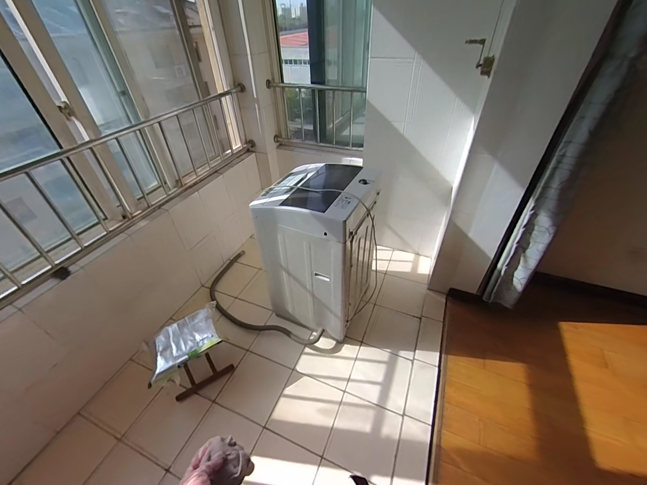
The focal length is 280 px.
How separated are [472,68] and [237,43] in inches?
55.56

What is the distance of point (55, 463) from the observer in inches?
49.53

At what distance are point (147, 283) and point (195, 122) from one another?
1.015m

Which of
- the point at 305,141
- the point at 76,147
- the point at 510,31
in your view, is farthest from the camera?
the point at 305,141

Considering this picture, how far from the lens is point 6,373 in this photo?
45.05 inches

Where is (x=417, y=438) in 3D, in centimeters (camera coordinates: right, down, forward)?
(42.3, 88.1, 126.5)

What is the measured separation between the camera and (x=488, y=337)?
1635 mm

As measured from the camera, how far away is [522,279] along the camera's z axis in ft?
5.103

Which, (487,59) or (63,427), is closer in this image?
(487,59)

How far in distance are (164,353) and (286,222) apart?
877 mm

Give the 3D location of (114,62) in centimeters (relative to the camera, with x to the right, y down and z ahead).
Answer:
(-96.0, -82.7, 129.6)

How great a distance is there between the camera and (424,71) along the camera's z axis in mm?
1541

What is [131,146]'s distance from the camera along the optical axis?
1.424 metres

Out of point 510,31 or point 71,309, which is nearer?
point 510,31

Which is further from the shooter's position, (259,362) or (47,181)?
(259,362)

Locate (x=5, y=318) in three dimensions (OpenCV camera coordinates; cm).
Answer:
(-125.0, 29.8, 110.7)

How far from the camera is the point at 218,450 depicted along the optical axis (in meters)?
0.546

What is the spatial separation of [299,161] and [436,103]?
1141mm

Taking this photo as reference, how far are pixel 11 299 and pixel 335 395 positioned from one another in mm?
1444

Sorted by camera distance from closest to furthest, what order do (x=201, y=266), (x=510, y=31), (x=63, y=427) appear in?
(x=510, y=31) < (x=63, y=427) < (x=201, y=266)

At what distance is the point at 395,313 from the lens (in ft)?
6.057

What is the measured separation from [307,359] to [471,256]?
1.127m

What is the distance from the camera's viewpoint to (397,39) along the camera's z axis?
1.475m
